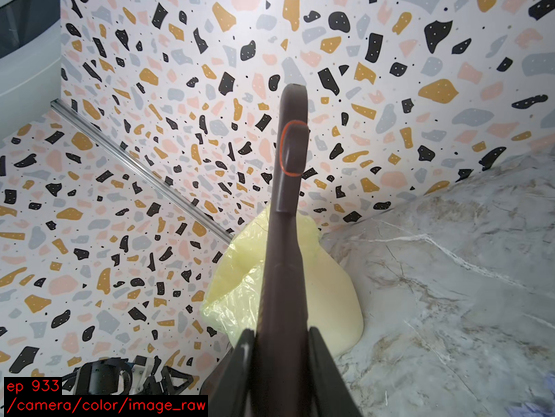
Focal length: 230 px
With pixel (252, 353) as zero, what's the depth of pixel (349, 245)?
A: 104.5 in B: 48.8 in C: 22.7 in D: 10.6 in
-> C
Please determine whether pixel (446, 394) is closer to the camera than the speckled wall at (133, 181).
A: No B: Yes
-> B
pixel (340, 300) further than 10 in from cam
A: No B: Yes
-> B
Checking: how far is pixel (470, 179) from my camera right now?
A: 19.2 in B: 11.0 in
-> A
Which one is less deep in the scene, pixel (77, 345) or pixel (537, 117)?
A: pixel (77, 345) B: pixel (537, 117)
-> B
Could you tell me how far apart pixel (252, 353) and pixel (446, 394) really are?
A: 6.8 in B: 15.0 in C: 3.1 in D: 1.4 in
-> B
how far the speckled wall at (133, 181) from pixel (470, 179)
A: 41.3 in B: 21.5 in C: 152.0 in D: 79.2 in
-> A
